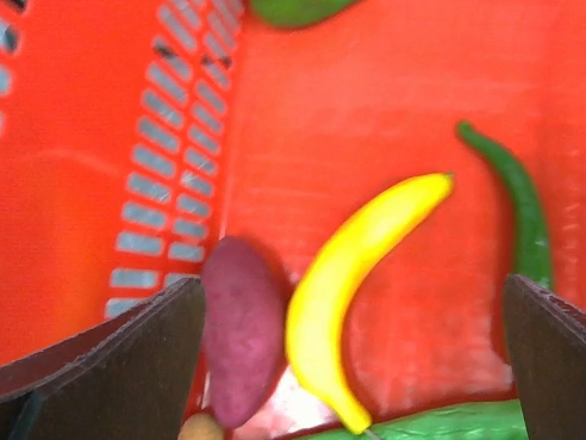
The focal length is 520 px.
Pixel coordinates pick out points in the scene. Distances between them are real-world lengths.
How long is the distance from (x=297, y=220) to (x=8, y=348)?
0.618 feet

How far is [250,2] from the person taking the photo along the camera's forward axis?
0.35m

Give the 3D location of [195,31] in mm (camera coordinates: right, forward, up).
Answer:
(-57, 316, 112)

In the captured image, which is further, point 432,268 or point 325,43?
point 325,43

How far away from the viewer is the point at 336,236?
315 mm

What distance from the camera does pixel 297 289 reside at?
0.32 meters

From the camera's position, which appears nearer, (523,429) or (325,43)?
(523,429)

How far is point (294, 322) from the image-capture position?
0.31m

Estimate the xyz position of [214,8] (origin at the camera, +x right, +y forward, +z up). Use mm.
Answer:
(-49, 338, 134)

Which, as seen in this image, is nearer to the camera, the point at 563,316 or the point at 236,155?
the point at 563,316

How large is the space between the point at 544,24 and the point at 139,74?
0.878 feet

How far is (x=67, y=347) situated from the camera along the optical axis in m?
0.10

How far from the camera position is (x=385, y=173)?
0.34m

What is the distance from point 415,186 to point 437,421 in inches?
5.48

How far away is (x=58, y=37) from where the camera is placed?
0.21 m

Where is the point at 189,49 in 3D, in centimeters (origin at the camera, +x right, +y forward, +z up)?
(-5.9, 31.2, 10.0)

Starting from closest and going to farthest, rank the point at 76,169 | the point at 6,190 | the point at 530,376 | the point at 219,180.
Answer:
the point at 530,376 < the point at 6,190 < the point at 76,169 < the point at 219,180

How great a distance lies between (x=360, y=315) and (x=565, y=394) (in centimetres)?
23.4

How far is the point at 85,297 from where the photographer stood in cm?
24.1

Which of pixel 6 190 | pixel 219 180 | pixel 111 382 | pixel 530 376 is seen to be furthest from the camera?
pixel 219 180

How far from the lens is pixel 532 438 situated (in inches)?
4.58

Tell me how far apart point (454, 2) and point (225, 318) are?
26.5 centimetres

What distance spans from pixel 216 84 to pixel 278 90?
0.152ft
